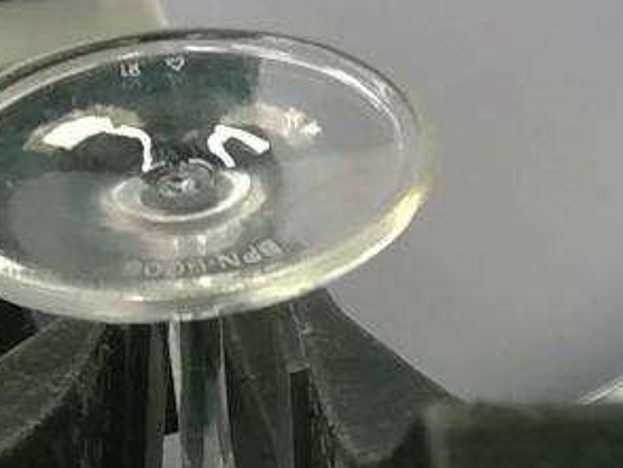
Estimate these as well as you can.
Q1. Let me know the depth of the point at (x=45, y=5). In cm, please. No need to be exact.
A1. 20

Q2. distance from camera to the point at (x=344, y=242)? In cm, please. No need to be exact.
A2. 10

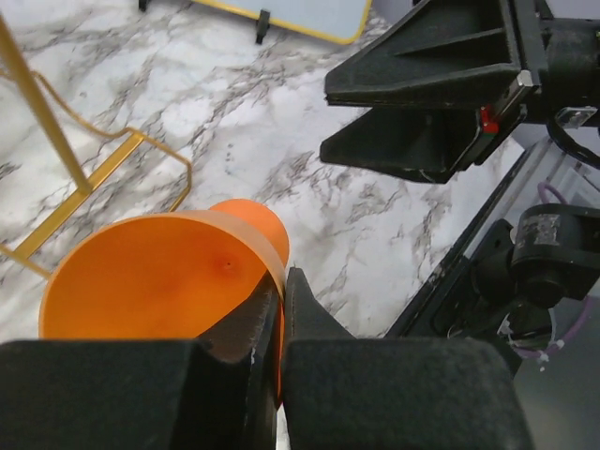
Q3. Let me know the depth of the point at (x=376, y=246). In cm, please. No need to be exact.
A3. 43

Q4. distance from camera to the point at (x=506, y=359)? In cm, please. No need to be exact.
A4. 42

